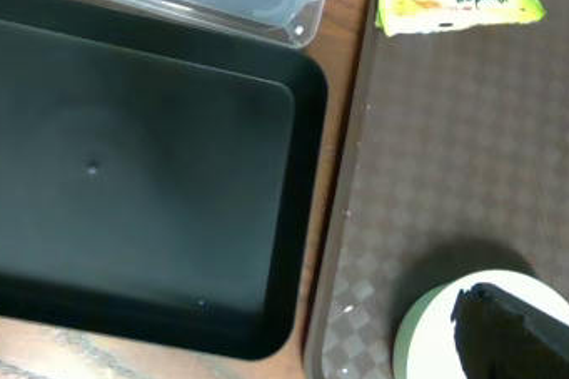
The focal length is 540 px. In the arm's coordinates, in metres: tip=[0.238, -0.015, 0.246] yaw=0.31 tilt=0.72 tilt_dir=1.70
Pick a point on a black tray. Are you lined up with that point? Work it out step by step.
Black tray: at (75, 152)
Where the gripper would land if lowered straight down: (154, 274)
Error right in the image ≈ -0.053 m
Error up in the image ≈ 0.074 m
Image right, in the arm's axes = (cos(yaw), sin(yaw)) = (cos(0.31), sin(0.31)) = (0.952, 0.305)
Image up, in the arm's axes = (-sin(yaw), cos(yaw)) = (-0.305, 0.952)
Move = error right × image right + error up × image up = -0.053 × (0.952, 0.305) + 0.074 × (-0.305, 0.952) = (-0.073, 0.054) m
Goal = tip + move = (0.238, -0.015) + (-0.073, 0.054) = (0.165, 0.039) m
Length of the move = √((-0.073)² + 0.054²) = 0.091 m
Lined up (within 0.02 m)? 0.091 ≥ 0.02, so no
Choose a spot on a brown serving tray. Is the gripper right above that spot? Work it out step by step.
Brown serving tray: at (503, 174)
Where the gripper would land if lowered straight down: (154, 274)
Error right in the image ≈ 0.243 m
Error up in the image ≈ 0.070 m
Image right, in the arm's axes = (cos(yaw), sin(yaw)) = (cos(0.31), sin(0.31)) = (0.952, 0.305)
Image up, in the arm's axes = (-sin(yaw), cos(yaw)) = (-0.305, 0.952)
Move = error right × image right + error up × image up = 0.243 × (0.952, 0.305) + 0.070 × (-0.305, 0.952) = (0.210, 0.141) m
Goal = tip + move = (0.238, -0.015) + (0.210, 0.141) = (0.448, 0.126) m
Length of the move = √(0.210² + 0.141²) = 0.253 m
Lined up (within 0.02 m)? 0.253 ≥ 0.02, so no
